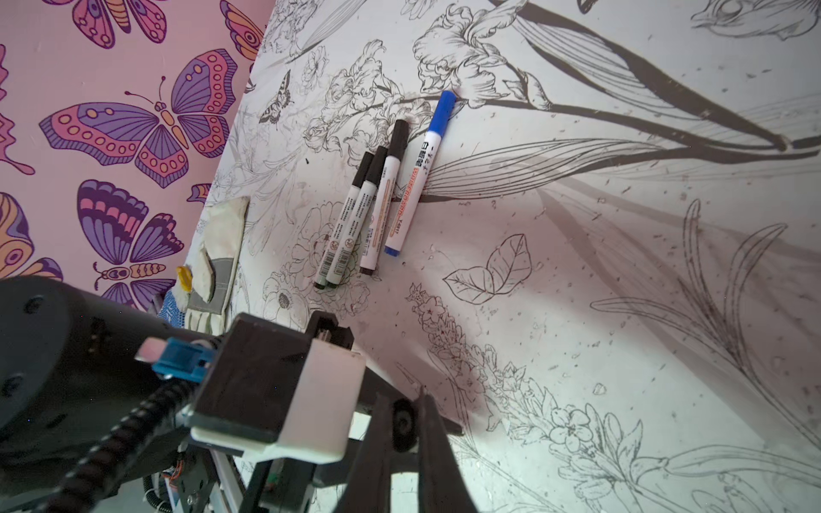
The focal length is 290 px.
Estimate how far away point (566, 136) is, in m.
0.191
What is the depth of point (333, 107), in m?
0.350
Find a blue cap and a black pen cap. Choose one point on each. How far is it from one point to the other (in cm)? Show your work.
Blue cap: pixel (446, 104), depth ≈ 24.0 cm
Black pen cap: pixel (374, 173), depth ≈ 27.5 cm
Offset across the image ≈ 7.8 cm
Depth offset = 27.5 − 24.0 = 3.5 cm
Distance = √(offset across the image² + depth offset²) = √(7.8² + 3.5²) = 8.5 cm
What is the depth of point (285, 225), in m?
0.365
